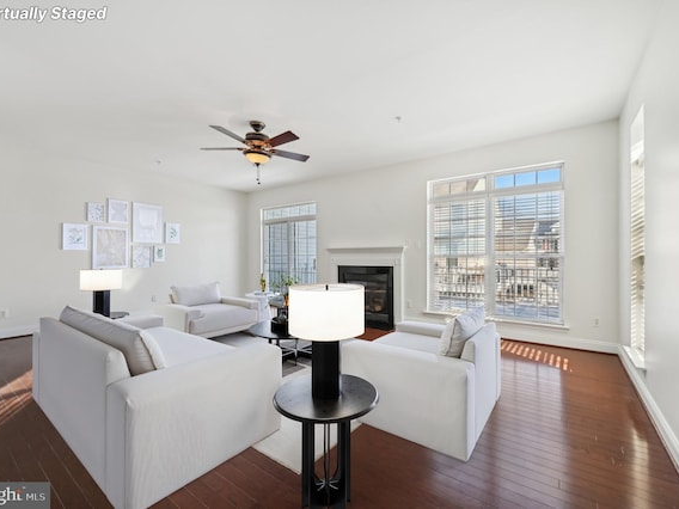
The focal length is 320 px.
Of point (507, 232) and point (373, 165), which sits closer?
point (507, 232)

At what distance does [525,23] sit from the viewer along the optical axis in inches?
87.1

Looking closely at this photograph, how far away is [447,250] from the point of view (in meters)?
5.19

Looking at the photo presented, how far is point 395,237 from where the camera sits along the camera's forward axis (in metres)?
5.68

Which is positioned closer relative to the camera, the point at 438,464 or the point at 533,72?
the point at 438,464

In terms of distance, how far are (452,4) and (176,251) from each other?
6462mm

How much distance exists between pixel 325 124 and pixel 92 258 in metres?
4.64

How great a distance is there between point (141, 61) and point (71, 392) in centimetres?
253

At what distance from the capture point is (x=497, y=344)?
2673 mm

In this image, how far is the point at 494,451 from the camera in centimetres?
201

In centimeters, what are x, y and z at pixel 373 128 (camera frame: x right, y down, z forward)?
(44, -160, 405)

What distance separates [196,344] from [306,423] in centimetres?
166

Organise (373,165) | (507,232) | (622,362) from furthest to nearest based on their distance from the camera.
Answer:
(373,165), (507,232), (622,362)

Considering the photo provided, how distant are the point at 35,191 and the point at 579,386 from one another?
24.7ft

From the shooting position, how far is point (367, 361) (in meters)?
2.29

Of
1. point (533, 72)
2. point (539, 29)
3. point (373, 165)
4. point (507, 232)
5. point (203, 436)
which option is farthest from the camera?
point (373, 165)

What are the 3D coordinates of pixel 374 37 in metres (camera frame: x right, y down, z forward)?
(0.27, -1.61, 2.37)

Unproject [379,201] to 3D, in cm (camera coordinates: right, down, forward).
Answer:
(75, -98, 587)

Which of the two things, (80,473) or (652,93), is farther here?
(652,93)

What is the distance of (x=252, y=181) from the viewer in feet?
22.6

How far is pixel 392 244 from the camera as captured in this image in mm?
5723

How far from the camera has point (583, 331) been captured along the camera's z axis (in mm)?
4005

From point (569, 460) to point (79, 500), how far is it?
2719 millimetres
